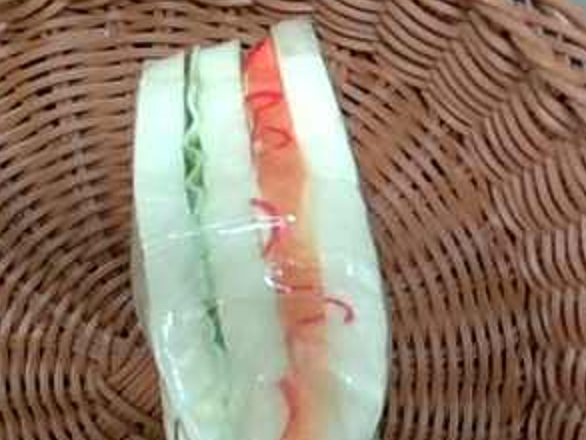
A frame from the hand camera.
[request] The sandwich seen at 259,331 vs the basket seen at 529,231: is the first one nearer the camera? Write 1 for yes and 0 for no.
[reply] 1
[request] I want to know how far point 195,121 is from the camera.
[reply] 17.4 cm
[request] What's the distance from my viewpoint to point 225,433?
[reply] 14.6 cm
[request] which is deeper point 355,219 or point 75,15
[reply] Point 75,15
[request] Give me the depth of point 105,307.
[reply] 23.9 cm
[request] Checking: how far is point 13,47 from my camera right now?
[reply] 23.1 cm
